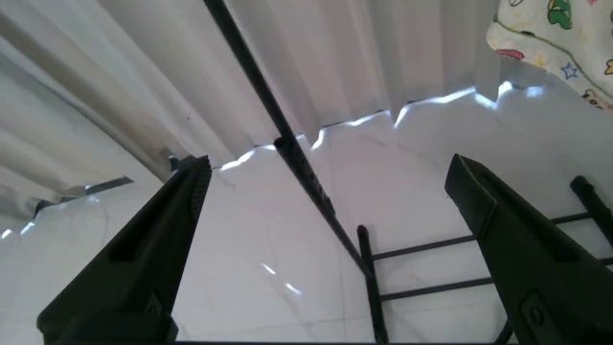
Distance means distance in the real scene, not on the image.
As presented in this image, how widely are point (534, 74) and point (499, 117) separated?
0.193 m

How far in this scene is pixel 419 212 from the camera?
44.50 inches

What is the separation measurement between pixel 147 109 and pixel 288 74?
0.643m

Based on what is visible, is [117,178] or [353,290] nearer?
[353,290]

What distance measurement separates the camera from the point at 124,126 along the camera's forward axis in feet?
4.702

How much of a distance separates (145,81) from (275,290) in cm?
93.8

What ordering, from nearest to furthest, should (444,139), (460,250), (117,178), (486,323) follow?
1. (486,323)
2. (460,250)
3. (444,139)
4. (117,178)

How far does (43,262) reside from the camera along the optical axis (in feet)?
5.583

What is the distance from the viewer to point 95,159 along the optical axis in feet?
5.290

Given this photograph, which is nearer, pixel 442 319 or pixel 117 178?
pixel 442 319

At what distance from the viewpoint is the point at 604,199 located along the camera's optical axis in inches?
37.38

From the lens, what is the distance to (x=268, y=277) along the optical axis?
1185 mm

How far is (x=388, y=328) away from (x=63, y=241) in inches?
70.31

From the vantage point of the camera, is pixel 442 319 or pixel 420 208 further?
pixel 420 208

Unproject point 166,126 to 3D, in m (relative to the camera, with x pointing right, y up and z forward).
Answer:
(-0.609, 0.218, 1.391)

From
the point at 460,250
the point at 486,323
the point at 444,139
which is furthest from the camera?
the point at 444,139

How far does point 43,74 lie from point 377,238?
135.5 cm

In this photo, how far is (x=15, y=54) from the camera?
42.00 inches

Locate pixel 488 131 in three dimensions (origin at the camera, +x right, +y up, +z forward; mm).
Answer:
(724, 173, 1211)

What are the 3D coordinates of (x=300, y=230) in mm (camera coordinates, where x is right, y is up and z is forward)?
(-11, -219, 1253)

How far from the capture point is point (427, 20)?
1045mm

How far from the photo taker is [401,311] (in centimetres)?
97.1

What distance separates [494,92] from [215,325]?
140.1cm
